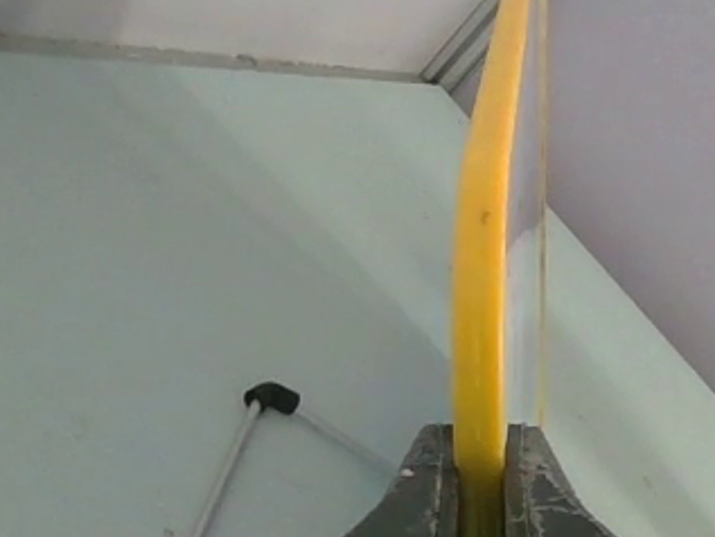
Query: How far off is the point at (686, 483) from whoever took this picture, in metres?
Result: 0.645 metres
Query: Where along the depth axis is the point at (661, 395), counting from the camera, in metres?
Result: 0.730 metres
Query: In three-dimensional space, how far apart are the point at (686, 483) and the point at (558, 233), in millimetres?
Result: 278 millimetres
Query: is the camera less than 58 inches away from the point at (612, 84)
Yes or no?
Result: Yes
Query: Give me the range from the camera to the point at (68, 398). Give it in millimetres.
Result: 373 millimetres
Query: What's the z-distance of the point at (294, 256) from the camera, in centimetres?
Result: 54.4 centimetres
